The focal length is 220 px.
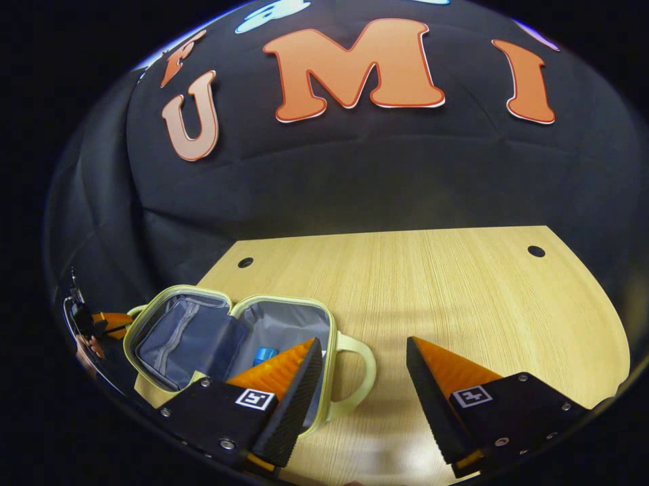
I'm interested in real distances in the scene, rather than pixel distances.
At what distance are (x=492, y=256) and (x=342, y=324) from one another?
0.391 metres

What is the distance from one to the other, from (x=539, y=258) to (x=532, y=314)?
20.6 cm

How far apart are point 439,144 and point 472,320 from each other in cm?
40.2

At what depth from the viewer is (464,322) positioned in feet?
0.978

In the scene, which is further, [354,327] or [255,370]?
[354,327]

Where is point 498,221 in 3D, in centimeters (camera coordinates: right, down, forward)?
(46.7, -7.1, 45.2)

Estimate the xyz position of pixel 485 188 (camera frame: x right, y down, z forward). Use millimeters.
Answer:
(374, -153, 398)

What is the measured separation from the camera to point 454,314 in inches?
12.55

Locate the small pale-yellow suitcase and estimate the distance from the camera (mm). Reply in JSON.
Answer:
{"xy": [330, 337], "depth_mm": 287}

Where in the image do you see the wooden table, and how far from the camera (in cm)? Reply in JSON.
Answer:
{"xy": [452, 290], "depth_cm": 36.6}

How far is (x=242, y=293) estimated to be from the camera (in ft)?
1.707

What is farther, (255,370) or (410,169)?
(410,169)

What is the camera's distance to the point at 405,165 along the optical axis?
421mm

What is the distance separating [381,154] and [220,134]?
0.413 m

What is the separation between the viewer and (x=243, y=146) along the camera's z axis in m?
0.469

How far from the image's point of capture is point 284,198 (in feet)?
1.844

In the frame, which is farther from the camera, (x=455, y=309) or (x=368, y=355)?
(x=455, y=309)

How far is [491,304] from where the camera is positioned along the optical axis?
305mm

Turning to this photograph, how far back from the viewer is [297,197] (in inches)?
21.70
